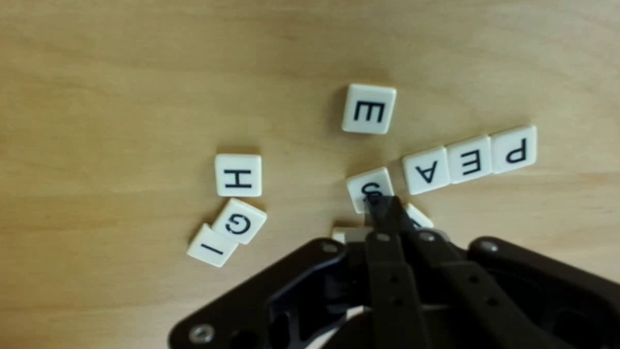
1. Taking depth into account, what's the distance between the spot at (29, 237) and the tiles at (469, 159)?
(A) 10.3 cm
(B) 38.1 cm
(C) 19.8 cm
C
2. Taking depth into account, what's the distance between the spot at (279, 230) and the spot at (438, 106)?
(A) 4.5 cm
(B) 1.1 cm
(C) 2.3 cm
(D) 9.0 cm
D
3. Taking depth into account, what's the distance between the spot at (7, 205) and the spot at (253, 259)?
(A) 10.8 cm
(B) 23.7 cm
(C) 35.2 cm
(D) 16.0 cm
A
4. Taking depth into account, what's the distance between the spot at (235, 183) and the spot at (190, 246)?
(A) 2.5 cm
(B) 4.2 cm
B
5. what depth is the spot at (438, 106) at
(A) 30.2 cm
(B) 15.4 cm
B
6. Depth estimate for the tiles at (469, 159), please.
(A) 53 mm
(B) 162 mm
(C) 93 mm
B
